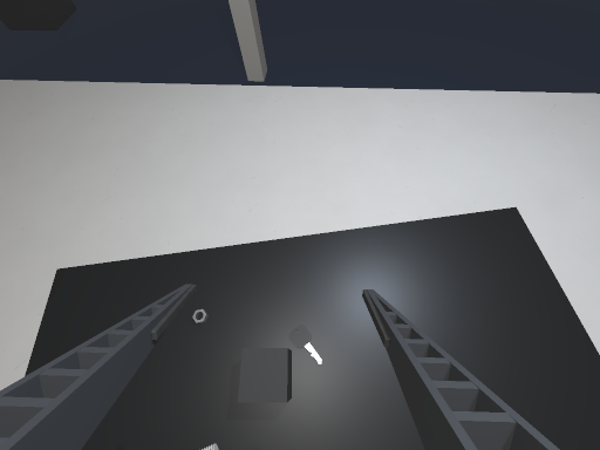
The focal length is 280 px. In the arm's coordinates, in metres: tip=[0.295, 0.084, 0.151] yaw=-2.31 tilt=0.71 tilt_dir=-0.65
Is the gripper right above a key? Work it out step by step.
Key: at (304, 341)
Where the gripper would land if lowered straight down: (303, 337)
Gap right in the image ≈ 0.001 m
Gap up in the image ≈ -0.004 m
Image right, in the arm's axes = (cos(yaw), sin(yaw)) = (cos(-2.31), sin(-2.31)) = (-0.674, -0.739)
Image up, in the arm's axes = (-sin(yaw), cos(yaw)) = (0.739, -0.674)
Move = gap right × image right + gap up × image up = 0.001 × (-0.674, -0.739) + (-0.004) × (0.739, -0.674) = (-0.004, 0.002) m
Target = tip + move = (0.295, 0.084) + (-0.004, 0.002) = (0.291, 0.086) m
Distance to move = √((-0.004)² + 0.002²) = 0.004 m
Lined up (within 0.02 m)? 0.004 < 0.02, so yes
